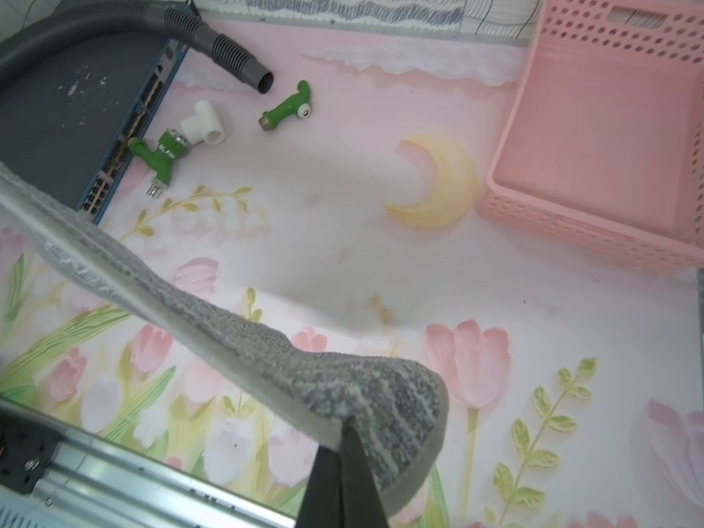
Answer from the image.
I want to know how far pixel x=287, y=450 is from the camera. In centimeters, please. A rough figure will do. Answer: 39 centimeters
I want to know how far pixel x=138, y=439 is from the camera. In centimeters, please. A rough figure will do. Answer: 40 centimeters
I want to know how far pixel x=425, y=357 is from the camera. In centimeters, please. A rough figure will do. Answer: 41 centimeters
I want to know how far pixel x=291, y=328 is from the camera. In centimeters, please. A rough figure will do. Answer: 44 centimeters
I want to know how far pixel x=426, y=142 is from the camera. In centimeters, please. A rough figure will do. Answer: 52 centimeters
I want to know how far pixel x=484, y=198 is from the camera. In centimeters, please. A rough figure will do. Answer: 44 centimeters
